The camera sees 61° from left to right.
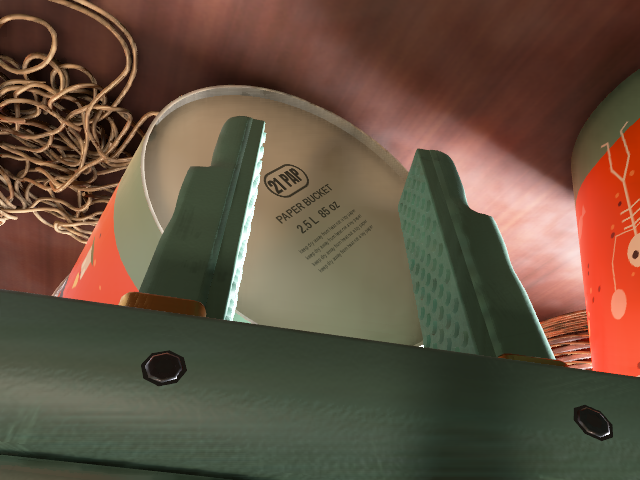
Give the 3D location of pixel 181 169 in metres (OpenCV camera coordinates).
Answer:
(-0.051, -0.026, 0.201)

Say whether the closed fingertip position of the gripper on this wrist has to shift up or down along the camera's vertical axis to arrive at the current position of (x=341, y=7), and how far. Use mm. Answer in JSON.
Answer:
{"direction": "up", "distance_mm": 75}

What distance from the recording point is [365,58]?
24.3 centimetres

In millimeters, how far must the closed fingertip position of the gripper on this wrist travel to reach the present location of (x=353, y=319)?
67

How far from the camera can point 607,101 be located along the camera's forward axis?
25.0cm

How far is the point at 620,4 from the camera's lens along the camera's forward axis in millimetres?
216

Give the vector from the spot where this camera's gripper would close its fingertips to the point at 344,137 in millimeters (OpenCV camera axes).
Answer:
(8, -30, 119)

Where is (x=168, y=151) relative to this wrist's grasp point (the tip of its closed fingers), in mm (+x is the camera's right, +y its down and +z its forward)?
(-61, -13, 53)

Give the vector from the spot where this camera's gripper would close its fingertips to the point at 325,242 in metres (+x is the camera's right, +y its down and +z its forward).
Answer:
(-0.002, 0.022, 0.063)

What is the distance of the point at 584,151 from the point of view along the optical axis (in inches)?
10.26

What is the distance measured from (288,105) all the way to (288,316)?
0.123 m

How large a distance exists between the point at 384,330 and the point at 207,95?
12.6 centimetres

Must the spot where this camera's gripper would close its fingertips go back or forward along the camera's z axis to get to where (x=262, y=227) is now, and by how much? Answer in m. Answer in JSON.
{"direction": "forward", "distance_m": 0.052}

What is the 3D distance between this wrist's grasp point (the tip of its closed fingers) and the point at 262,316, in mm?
57

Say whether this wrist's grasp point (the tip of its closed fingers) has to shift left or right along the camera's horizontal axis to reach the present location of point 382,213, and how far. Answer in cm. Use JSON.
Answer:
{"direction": "right", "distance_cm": 2.4}

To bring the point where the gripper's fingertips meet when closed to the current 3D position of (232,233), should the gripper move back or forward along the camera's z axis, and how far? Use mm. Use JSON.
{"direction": "back", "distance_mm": 49}

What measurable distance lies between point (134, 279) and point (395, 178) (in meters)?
0.138

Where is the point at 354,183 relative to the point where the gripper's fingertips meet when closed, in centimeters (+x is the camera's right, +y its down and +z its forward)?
(1.2, -0.5, 9.8)

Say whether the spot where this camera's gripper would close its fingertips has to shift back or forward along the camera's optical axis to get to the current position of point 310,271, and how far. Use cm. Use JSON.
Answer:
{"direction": "forward", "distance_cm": 4.9}

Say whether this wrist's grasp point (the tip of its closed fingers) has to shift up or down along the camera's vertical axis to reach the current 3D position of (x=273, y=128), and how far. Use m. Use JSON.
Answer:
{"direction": "up", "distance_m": 0.030}
